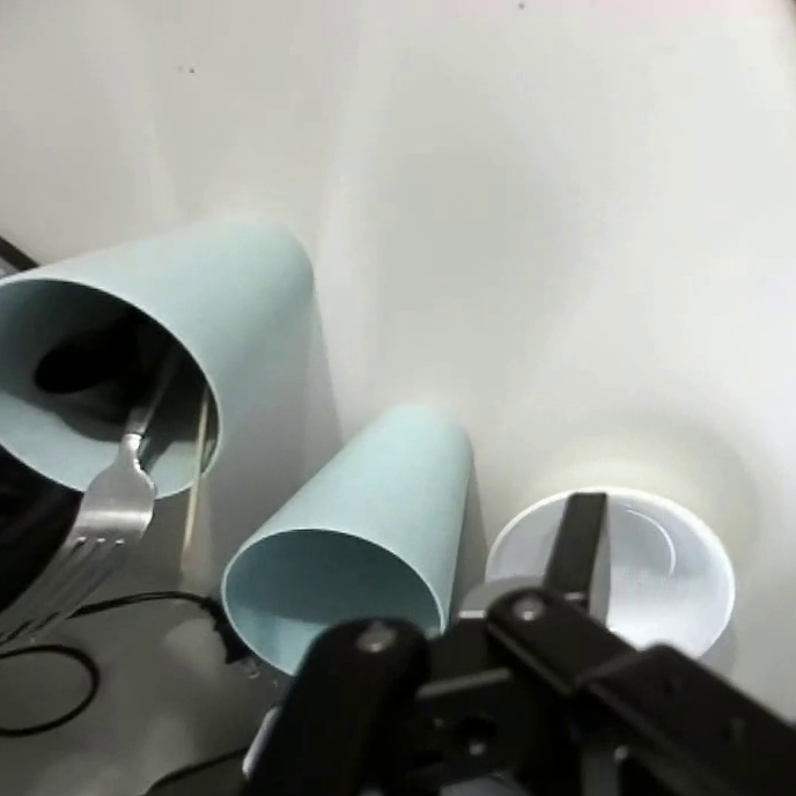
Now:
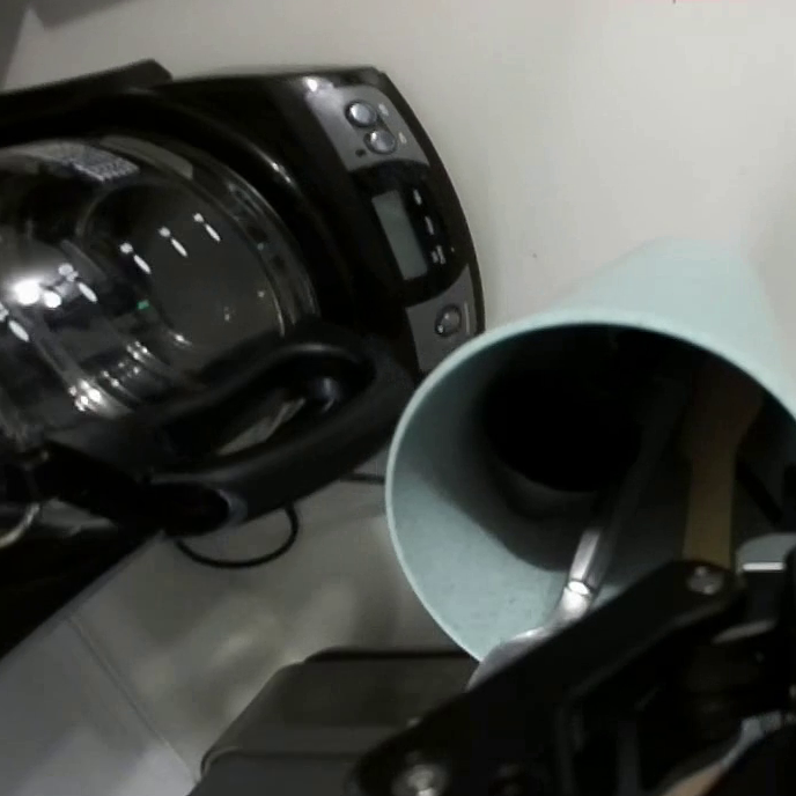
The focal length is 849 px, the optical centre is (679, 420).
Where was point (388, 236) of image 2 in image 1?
hidden
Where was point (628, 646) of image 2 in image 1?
on the gripper
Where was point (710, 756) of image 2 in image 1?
on the gripper
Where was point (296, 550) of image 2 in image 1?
[106, 692]
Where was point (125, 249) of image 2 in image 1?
out of view
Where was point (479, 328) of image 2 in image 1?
hidden
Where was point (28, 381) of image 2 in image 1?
out of view
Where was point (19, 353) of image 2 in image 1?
out of view
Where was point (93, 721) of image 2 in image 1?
out of view
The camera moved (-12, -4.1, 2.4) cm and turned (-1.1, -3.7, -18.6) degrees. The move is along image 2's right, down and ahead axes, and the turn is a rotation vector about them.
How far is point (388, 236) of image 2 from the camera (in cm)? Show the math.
In image 1: hidden, so can't triangulate
Depth: about 37.4 cm
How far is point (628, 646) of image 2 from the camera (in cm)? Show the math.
In image 1: it moves with the camera, so can't triangulate
Depth: about 10.6 cm
